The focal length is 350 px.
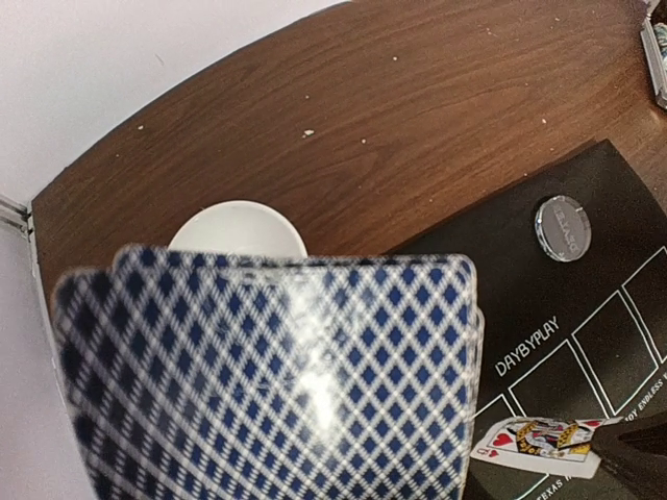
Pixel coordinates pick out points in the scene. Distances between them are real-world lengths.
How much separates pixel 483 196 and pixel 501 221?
1.18 inches

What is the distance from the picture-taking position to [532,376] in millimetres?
251

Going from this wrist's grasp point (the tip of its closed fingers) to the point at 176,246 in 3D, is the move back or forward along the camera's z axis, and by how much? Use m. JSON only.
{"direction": "forward", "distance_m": 0.154}

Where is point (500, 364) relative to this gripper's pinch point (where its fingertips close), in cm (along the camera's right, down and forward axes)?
(12.6, 3.2, 16.2)

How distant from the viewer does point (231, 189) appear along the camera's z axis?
0.317 m

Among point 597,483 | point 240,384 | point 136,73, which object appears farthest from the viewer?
point 136,73

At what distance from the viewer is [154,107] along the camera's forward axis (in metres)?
0.359

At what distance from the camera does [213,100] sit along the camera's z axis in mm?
351

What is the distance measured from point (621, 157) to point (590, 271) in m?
0.138

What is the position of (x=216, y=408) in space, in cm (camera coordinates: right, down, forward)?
(-1.9, 2.2, 4.7)

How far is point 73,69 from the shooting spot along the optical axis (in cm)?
27.0

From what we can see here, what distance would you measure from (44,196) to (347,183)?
404mm

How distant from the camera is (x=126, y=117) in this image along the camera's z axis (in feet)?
1.187

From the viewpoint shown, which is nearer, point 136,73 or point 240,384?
point 240,384

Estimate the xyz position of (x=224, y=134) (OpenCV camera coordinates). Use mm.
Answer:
(-124, -130, 335)

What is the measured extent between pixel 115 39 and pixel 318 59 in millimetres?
236

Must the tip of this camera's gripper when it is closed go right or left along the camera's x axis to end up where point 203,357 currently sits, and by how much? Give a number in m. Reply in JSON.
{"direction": "left", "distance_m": 0.021}

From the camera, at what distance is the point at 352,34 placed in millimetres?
363

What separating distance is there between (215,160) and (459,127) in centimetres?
24.6

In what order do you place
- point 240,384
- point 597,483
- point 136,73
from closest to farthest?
point 240,384 → point 597,483 → point 136,73

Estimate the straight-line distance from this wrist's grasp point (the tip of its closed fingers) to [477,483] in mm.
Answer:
218

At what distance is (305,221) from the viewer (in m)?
0.303

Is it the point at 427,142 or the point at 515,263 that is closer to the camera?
the point at 515,263

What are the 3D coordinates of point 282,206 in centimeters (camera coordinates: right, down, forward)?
(-5.4, -4.7, 30.9)

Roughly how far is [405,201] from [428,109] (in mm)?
108

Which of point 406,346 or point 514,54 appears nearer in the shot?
point 406,346

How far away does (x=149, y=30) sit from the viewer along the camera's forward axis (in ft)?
0.959
